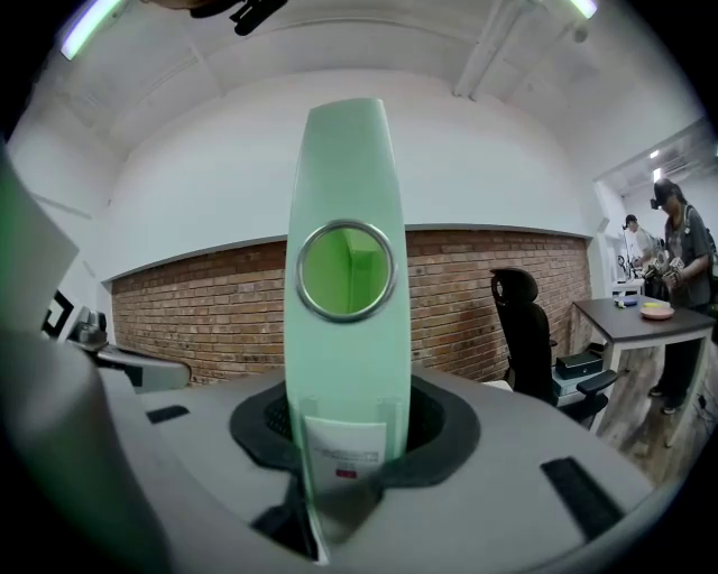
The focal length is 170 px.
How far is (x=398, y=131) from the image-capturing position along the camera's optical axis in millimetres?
830

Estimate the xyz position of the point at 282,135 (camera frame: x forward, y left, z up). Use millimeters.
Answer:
(800, 472, 910)

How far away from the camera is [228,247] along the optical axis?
2.564 ft

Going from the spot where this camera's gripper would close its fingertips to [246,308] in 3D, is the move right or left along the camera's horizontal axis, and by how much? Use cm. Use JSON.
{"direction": "left", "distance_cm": 62.9}

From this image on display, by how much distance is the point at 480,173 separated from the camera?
83.5 centimetres

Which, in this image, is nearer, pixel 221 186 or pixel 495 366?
pixel 221 186

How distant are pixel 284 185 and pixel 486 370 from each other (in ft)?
5.398

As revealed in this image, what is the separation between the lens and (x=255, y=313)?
0.854 meters

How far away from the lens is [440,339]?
2.911ft

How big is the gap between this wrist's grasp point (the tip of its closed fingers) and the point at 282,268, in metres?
0.884

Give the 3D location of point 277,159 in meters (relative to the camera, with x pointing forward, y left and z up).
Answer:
(0.786, 0.458, 0.695)

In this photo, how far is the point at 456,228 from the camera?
0.855 meters

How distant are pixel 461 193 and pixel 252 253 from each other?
1.244 metres

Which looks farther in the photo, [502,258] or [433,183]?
[502,258]

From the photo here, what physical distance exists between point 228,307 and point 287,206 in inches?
26.51

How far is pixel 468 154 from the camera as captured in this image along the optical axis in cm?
84.2

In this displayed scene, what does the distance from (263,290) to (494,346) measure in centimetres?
146.9

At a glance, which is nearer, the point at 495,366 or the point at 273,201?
the point at 273,201

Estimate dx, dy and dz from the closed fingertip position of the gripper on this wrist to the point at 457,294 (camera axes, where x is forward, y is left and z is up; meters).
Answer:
(0.805, -0.586, -0.020)

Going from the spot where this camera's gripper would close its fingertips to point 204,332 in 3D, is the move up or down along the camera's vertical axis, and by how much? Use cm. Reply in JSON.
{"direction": "down", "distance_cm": 26.5}

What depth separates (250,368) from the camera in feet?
2.717

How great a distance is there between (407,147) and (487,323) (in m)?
1.183

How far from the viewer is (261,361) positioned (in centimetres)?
83.5

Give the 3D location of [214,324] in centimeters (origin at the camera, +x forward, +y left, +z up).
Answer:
(83.4, 87.3, -26.0)

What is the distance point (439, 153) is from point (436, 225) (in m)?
0.500
